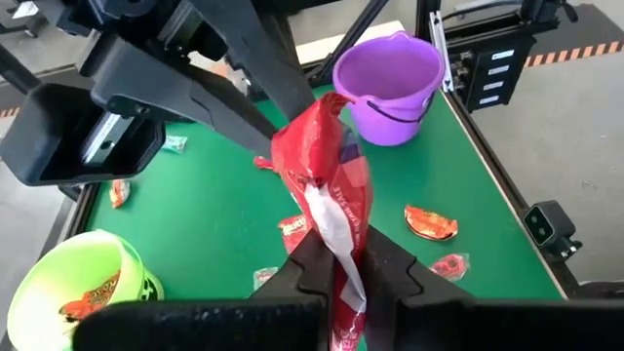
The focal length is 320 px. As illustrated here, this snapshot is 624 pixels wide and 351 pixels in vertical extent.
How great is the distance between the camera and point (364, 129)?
0.533 meters

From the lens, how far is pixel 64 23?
0.122 metres

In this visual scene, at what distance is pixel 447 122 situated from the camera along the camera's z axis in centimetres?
56.8

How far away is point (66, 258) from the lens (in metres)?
0.429

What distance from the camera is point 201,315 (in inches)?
1.38

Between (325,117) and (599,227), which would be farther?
(599,227)

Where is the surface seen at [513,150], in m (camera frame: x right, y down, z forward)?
(0.917, -0.130, 1.449)

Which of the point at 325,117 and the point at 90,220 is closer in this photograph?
the point at 325,117

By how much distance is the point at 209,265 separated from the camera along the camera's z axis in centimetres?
49.4

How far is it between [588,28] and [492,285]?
2.195 m

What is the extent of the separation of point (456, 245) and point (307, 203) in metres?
0.417

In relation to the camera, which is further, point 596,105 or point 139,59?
point 596,105

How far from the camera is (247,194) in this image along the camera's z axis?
0.560 metres

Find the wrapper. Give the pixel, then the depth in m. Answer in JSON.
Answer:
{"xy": [327, 185], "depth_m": 0.081}

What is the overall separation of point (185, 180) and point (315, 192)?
0.583 metres

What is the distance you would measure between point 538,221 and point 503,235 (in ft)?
0.158

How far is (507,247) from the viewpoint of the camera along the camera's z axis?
1.393 feet

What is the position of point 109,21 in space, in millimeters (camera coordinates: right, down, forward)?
(-79, -61, 121)
